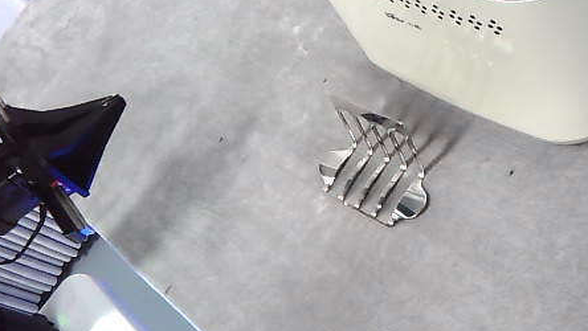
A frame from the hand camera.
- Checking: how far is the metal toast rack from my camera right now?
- Relative to the camera, the metal toast rack sits at a depth of 50.4 cm.
